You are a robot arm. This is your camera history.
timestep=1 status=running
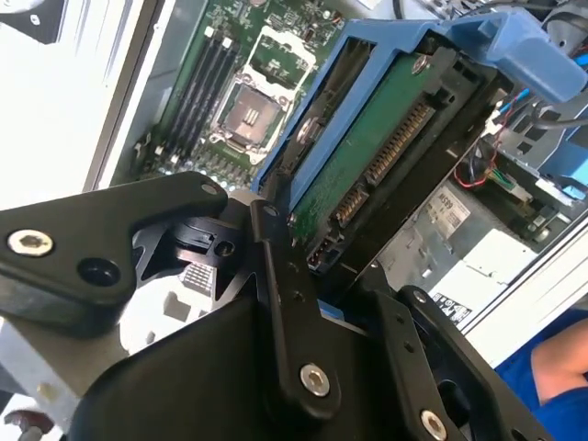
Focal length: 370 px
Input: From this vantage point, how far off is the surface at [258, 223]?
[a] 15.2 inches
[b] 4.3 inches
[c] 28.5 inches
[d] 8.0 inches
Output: b
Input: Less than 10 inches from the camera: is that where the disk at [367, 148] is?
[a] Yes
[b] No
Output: a
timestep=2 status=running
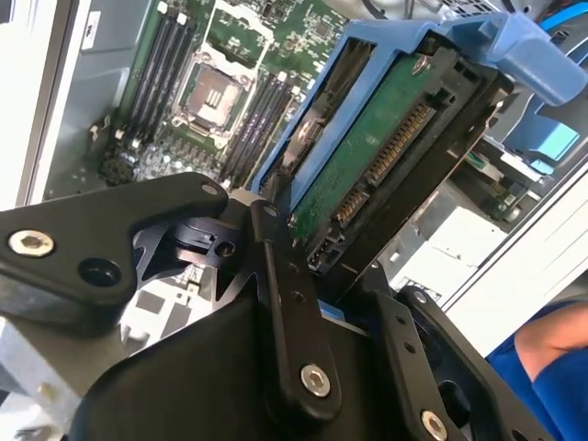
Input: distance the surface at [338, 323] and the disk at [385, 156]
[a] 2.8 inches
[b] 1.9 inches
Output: b
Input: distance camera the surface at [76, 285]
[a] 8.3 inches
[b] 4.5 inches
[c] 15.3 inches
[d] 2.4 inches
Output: d
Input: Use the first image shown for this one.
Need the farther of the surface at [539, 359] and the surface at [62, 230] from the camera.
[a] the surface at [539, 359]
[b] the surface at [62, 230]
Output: a
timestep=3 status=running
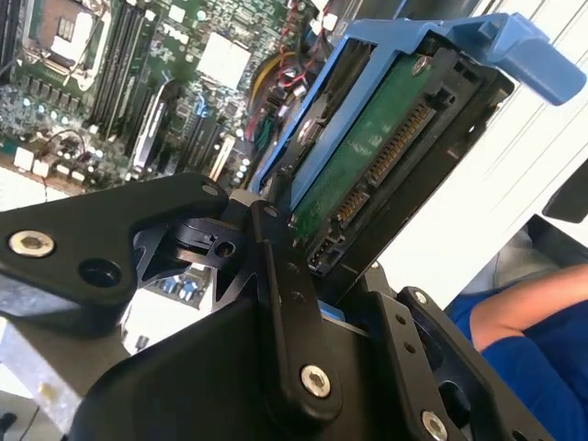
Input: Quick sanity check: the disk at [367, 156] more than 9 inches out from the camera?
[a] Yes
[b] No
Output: b
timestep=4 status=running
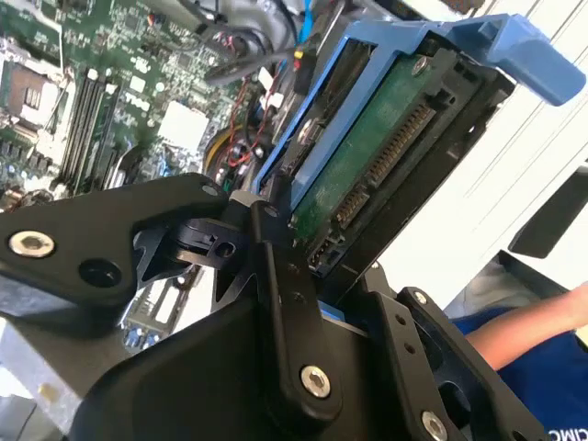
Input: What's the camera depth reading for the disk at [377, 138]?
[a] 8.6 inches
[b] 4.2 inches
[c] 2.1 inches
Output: b
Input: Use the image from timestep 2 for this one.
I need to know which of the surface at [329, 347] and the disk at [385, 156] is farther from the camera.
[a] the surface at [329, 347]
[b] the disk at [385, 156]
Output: b
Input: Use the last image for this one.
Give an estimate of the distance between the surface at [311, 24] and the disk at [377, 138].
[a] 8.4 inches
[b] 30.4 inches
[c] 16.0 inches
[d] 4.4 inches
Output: a
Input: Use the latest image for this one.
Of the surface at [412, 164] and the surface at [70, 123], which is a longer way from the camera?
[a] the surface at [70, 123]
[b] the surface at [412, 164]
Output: a
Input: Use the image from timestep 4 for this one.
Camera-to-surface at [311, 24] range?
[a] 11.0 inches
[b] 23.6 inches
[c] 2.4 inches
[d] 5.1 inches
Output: a
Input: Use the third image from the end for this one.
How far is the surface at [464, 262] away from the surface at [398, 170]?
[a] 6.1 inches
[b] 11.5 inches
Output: b
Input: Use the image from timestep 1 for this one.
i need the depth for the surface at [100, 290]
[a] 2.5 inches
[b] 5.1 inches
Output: a
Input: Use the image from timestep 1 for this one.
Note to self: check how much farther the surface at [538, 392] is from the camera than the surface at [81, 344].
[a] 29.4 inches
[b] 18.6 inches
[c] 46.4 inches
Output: a
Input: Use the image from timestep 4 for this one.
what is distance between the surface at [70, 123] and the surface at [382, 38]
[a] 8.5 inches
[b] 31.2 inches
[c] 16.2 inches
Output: c
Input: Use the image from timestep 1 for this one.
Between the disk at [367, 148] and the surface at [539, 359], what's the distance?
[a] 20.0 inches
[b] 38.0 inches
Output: b
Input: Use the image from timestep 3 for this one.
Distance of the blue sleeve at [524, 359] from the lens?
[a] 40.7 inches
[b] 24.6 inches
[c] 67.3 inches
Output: b
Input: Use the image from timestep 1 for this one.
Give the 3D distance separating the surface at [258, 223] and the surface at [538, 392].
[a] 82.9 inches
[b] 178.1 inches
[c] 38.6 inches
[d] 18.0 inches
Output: c
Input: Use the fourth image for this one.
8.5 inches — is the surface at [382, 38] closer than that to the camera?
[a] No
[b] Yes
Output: b
